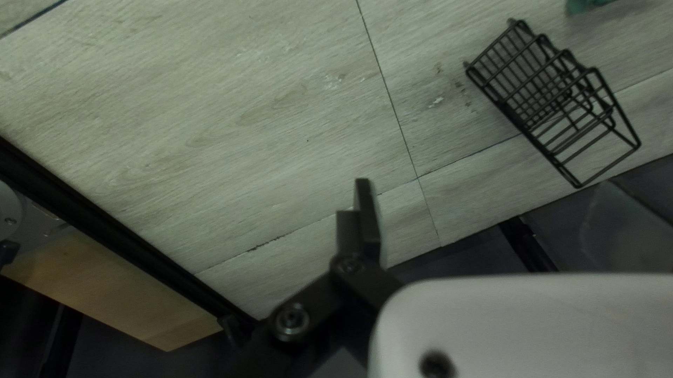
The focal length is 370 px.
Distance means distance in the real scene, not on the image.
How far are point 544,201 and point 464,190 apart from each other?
13.0cm

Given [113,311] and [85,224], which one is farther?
[113,311]

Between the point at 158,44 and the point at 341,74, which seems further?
the point at 341,74

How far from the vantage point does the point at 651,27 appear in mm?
345

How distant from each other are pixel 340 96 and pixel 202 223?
21.6 centimetres

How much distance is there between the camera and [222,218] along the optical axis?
42.8cm

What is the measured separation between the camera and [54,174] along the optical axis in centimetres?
34.7

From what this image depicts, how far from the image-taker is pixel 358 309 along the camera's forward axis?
0.103 m

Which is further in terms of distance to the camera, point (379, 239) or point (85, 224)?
point (85, 224)

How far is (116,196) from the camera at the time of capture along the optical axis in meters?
0.379

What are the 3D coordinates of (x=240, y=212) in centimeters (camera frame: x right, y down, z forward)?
(-10.2, 2.9, 42.6)

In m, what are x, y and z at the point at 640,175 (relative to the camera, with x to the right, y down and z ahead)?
(0.407, -0.015, 0.501)

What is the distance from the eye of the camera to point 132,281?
18.94 inches

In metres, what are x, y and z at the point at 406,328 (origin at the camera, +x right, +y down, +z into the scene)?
(0.014, 0.028, 0.074)

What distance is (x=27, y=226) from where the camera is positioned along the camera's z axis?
0.340 metres

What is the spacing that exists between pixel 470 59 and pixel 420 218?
217 mm

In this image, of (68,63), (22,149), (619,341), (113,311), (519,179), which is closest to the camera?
(619,341)

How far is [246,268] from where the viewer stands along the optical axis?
505mm

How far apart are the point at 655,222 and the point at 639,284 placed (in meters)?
0.055

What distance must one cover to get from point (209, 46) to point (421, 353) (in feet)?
0.925

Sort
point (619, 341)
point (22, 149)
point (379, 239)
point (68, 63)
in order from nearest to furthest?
point (619, 341) → point (379, 239) → point (68, 63) → point (22, 149)

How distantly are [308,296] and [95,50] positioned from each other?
27.4 centimetres

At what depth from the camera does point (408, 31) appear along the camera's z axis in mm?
308
